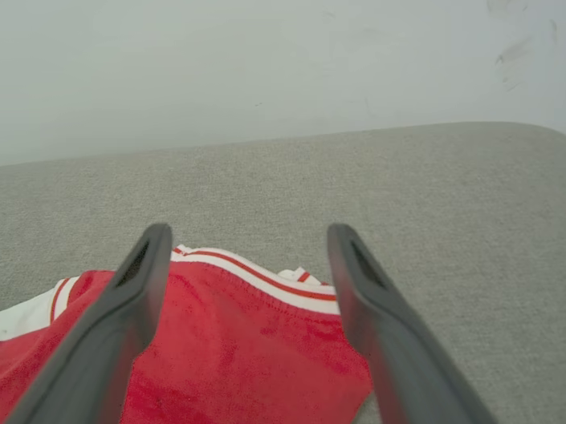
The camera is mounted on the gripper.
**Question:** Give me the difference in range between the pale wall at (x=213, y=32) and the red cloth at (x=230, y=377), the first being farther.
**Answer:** 0.368 meters.

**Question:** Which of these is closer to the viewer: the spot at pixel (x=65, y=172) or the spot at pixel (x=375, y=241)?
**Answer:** The spot at pixel (x=375, y=241).

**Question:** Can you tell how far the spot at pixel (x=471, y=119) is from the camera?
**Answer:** 0.623 meters.

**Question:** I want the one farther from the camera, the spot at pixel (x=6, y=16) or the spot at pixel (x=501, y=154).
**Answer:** The spot at pixel (x=6, y=16).

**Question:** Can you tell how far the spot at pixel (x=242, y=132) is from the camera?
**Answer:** 0.618 meters.

